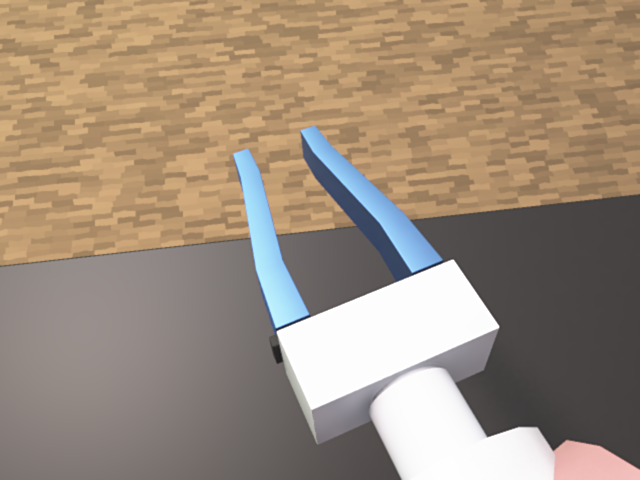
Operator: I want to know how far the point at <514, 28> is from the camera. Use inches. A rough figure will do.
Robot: about 64 inches
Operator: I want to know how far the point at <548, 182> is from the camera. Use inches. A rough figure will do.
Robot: about 58 inches
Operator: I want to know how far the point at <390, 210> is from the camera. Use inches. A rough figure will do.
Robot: about 13 inches
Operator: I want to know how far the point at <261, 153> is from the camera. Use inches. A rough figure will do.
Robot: about 58 inches
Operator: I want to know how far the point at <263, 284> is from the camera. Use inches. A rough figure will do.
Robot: about 12 inches
